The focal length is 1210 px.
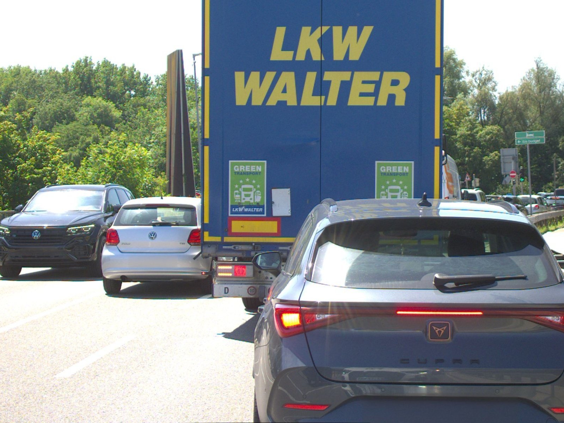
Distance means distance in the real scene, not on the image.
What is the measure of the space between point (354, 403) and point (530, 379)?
0.77 metres

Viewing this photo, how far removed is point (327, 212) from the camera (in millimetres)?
6507

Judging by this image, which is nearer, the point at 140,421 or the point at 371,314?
the point at 371,314

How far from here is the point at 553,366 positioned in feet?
17.4

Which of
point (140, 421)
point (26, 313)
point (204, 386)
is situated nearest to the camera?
point (140, 421)

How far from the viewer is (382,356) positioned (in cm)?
537

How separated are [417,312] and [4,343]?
7651mm

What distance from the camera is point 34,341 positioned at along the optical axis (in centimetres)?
1226

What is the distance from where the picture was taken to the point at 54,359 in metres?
11.0

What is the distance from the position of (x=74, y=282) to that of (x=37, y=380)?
10927mm

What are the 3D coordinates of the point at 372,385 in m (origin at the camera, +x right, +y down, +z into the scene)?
(0.40, 0.75, 5.27)

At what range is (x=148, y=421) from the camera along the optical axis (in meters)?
8.09

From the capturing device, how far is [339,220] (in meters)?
5.90

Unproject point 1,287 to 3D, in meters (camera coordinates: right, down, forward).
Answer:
(-4.49, 1.22, 19.35)

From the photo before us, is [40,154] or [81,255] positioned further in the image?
[40,154]

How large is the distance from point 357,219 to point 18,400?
156 inches

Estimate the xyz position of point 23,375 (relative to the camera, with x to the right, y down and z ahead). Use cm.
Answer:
(-216, 136, 1006)

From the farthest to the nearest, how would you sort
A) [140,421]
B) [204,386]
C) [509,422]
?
[204,386], [140,421], [509,422]

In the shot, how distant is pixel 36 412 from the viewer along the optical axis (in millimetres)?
8302

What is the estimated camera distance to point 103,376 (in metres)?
9.90

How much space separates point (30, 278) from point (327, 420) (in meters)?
16.9

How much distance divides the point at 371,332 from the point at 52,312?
34.7 feet

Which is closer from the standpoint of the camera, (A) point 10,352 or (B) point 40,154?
(A) point 10,352
